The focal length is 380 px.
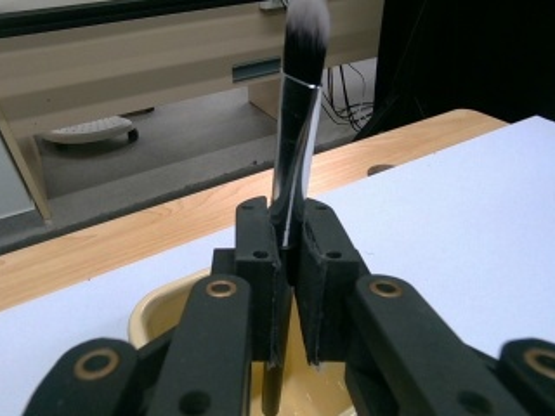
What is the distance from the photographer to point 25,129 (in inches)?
44.76

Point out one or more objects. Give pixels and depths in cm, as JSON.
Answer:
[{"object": "brush", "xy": [297, 130], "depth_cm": 8.7}]

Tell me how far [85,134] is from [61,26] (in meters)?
0.914

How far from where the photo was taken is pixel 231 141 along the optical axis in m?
1.784

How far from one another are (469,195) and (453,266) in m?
0.113

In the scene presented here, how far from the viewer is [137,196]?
1.424 m

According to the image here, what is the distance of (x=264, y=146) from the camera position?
174.8 centimetres

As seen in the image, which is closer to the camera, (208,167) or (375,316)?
(375,316)

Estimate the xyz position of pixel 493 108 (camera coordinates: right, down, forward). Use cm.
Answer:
(74.0, -34.4, 136.4)

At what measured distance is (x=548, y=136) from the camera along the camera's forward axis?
0.504 metres

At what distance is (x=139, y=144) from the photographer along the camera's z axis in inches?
69.12

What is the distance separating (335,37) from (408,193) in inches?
53.65

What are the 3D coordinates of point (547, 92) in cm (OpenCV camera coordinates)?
(80.1, -34.5, 119.5)

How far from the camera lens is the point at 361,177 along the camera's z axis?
0.461 metres

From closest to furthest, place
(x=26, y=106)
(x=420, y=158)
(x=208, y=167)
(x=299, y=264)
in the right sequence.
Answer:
(x=299, y=264), (x=420, y=158), (x=26, y=106), (x=208, y=167)

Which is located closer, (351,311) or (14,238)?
(351,311)

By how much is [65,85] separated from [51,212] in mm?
480

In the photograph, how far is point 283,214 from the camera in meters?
0.095
